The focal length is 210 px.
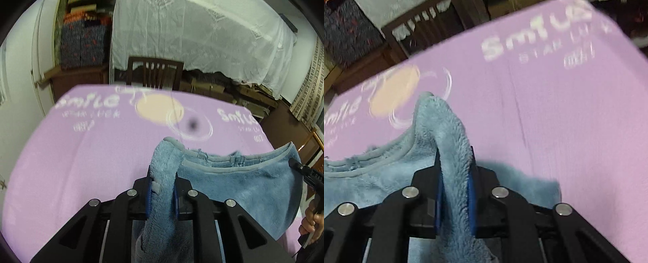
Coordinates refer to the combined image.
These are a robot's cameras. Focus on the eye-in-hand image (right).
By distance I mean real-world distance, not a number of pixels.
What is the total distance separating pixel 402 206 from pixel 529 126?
204mm

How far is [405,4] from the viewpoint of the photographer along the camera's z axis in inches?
31.27

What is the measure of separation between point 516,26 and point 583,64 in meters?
0.200

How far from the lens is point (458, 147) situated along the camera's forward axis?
106 millimetres

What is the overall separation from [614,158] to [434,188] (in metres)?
0.180

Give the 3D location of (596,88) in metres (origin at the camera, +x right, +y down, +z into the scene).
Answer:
(0.148, -0.051, 0.239)

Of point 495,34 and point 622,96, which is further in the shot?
point 495,34

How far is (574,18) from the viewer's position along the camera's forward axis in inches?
13.03

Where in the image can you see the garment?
(349, 184)

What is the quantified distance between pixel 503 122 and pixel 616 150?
0.488 ft

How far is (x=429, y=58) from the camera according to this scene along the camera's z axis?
1.523 feet

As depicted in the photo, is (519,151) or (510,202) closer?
(510,202)

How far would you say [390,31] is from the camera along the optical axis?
0.697 meters

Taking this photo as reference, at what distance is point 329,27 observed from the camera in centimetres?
97.4

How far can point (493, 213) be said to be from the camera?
7.7cm

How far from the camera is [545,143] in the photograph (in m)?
0.228

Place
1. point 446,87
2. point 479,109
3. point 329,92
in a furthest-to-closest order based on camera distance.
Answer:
point 329,92
point 446,87
point 479,109

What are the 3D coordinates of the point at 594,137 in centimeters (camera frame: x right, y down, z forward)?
(12.0, 1.0, 20.5)

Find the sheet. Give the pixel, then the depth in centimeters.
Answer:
(573,133), 21.9 centimeters
